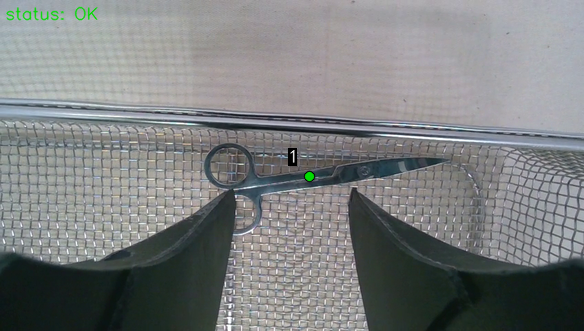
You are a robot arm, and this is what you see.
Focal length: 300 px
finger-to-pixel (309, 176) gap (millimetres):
26
